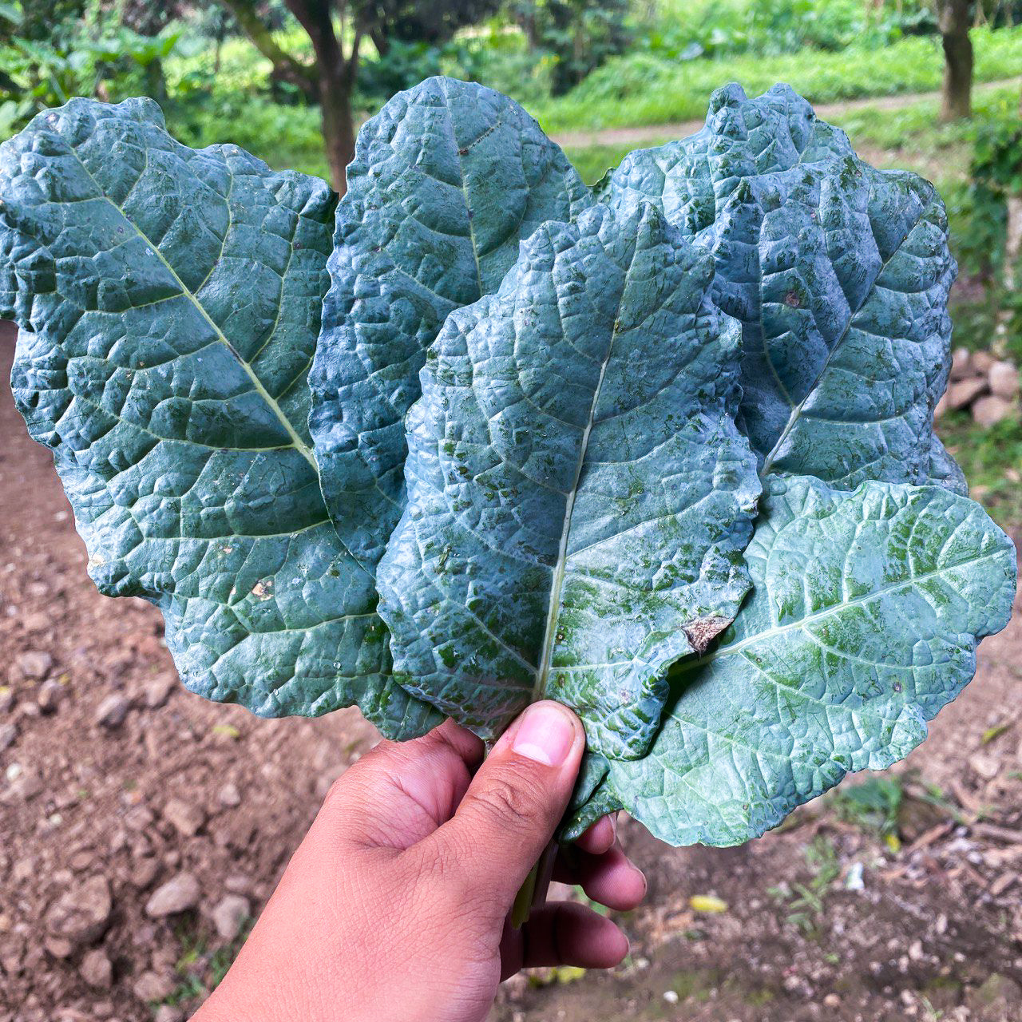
Q1. I'd like to know the width of the stone at x=82, y=912.
A1. 0.09 m

